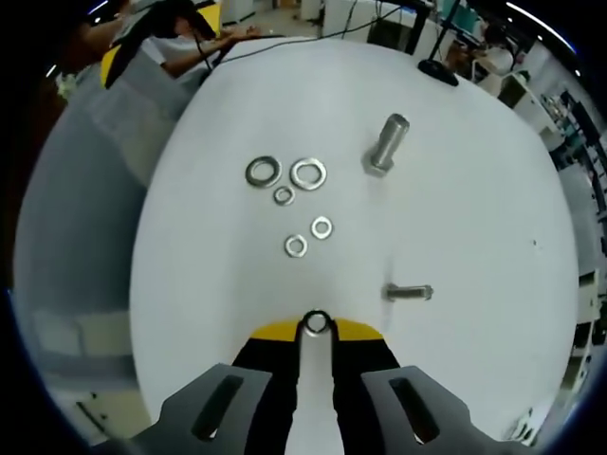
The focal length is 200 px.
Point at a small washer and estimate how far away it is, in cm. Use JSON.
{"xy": [321, 220], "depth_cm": 17.2}
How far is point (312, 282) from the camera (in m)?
0.16
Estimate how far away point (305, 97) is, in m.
0.22
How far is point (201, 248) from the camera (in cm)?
16.2
